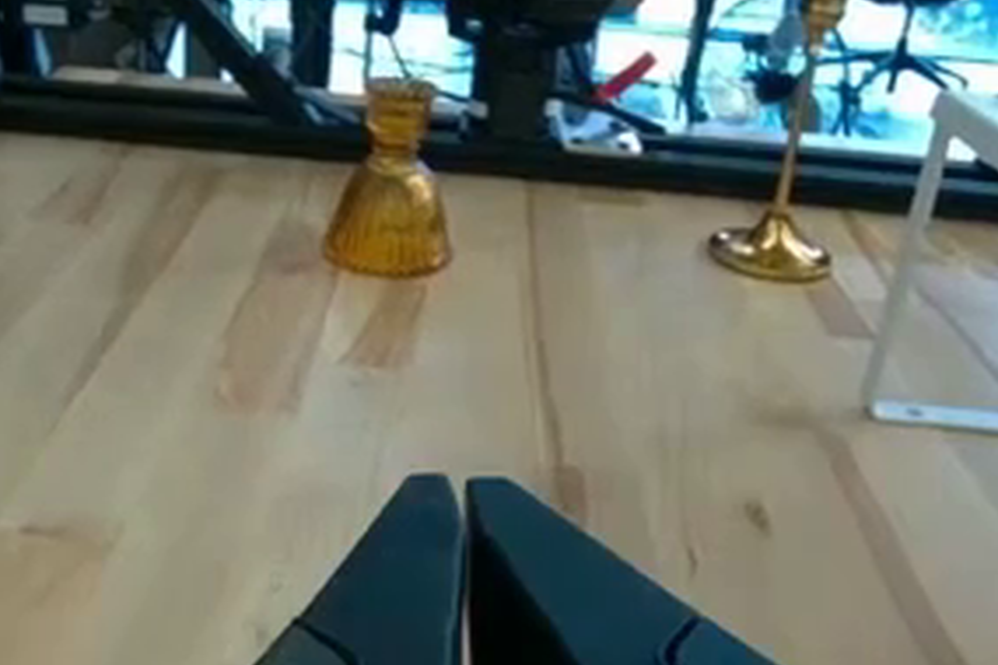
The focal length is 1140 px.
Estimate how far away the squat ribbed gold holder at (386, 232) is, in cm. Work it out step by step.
True span: about 9.7 cm
Edges: (386, 82), (386, 274)
Span in pixels = 274 - 82 = 192 px
Depth = focal length * true span / span in pixels = 1140 * 9.7 / 192 = 57.6 cm
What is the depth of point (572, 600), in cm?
7.9
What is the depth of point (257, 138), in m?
0.75
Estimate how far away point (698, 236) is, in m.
0.67
